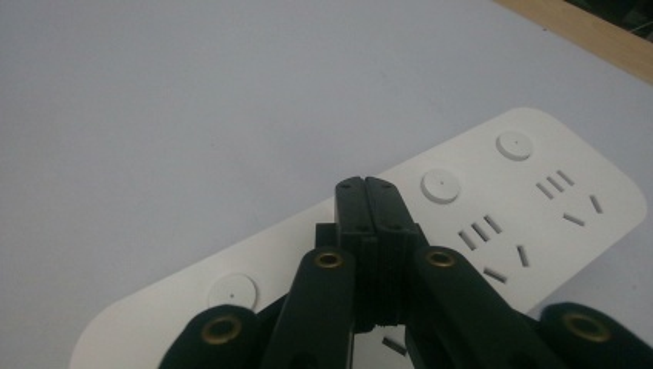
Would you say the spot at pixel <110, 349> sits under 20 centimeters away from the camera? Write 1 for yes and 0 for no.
1
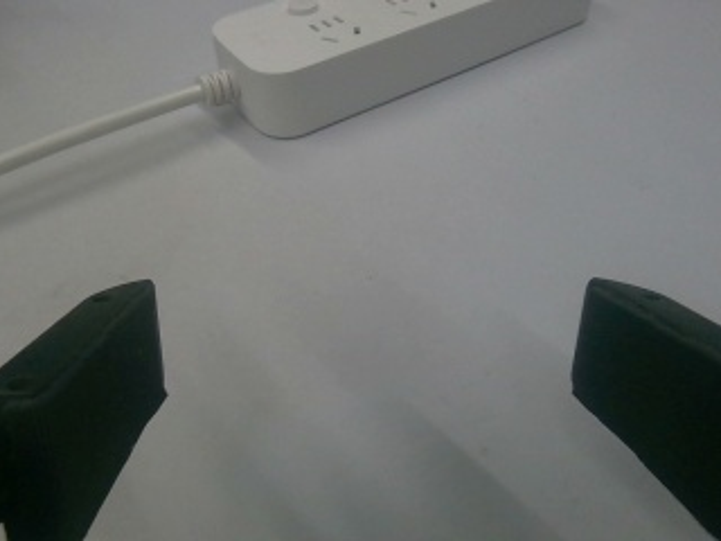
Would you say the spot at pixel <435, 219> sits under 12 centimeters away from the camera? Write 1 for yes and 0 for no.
0
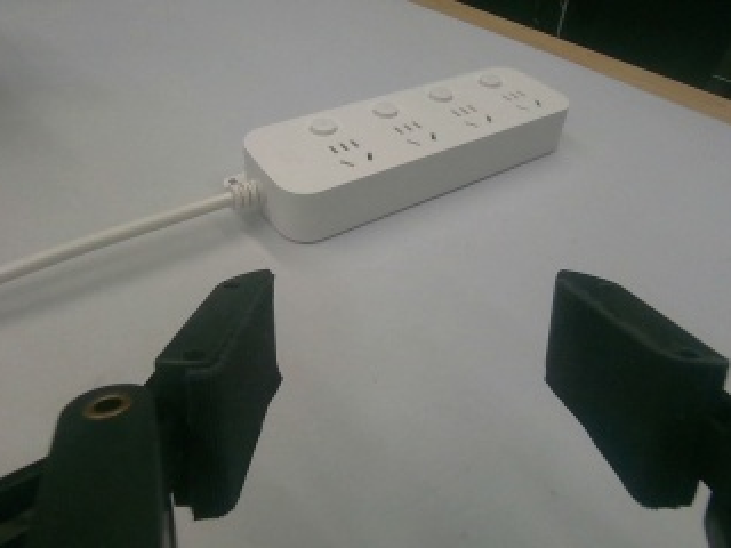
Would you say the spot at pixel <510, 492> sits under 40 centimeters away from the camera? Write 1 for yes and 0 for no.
1
